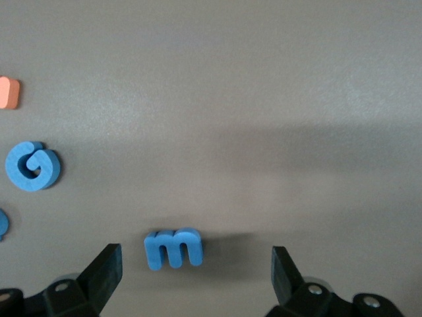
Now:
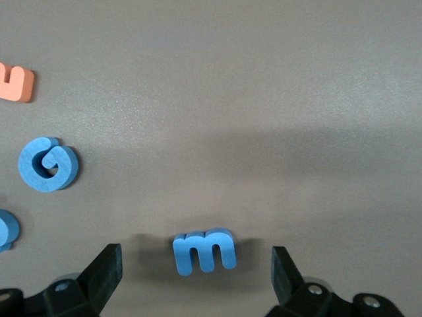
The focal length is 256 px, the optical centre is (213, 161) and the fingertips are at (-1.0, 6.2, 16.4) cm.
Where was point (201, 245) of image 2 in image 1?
[169, 243]
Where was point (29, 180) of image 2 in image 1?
[15, 180]
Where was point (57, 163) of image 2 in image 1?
[39, 165]
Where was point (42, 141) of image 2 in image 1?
[26, 145]
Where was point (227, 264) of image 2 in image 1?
[193, 261]
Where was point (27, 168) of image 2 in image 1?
[13, 169]
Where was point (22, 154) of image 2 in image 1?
[9, 157]
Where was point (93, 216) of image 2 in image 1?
[74, 214]
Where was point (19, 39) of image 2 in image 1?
[6, 51]
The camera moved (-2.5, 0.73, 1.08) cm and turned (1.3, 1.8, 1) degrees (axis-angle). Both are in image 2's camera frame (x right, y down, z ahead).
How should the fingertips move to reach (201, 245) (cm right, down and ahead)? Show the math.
Same point in image 1: (169, 243)
Lens distortion: small
Corrected for the turn = (169, 243) rotated by (-1.3, -1.8, -1) degrees = (162, 251)
Parallax in x = 162 - 201 = -39 px
Pixels from centre = 162 - 213 = -51 px
Depth = (focal length * move right - pixels from centre * move ahead) / parallax = (256 * (-2.5) - (-51) * 1.08) / (-39) = (-640 - (-55.08)) / (-39) = -584.92 / (-39) = 15.0 cm
Right of the camera = (x - centre x) * depth / focal length = (201 - 213) * 15.0 / 256 = -0.7 cm
Down from the camera = (y - centre y) * depth / focal length = (245 - 161) * 15.0 / 256 = 4.9 cm
From the fingertips = (right, down, depth) - fingertips = (-0.7, 4.9, 15.0) - (-1.0, 6.2, 16.4) = (0.3, -1.3, -1.4) cm
Would the fingertips close on that exact spot? maybe
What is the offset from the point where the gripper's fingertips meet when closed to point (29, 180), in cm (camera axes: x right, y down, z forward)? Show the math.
Same point in image 1: (15, 180)
Lens distortion: small
Corrected for the turn = (15, 180) rotated by (-1.3, -1.8, -1) degrees = (2, 190)
Parallax in x = 2 - 29 = -27 px
Pixels from centre = 2 - 213 = -211 px
Depth = (focal length * move right - pixels from centre * move ahead) / parallax = (256 * (-2.5) - (-211) * 1.08) / (-27) = (-640 - (-227.88)) / (-27) = -412.12 / (-27) = 15.3 cm
Right of the camera = (x - centre x) * depth / focal length = (29 - 213) * 15.3 / 256 = -11.0 cm
Down from the camera = (y - centre y) * depth / focal length = (180 - 161) * 15.3 / 256 = 1.1 cm
From the fingertips = (right, down, depth) - fingertips = (-11.0, 1.1, 15.3) - (-1.0, 6.2, 16.4) = (-10.0, -5.1, -1.1) cm
Would the fingertips close on that exact spot? no
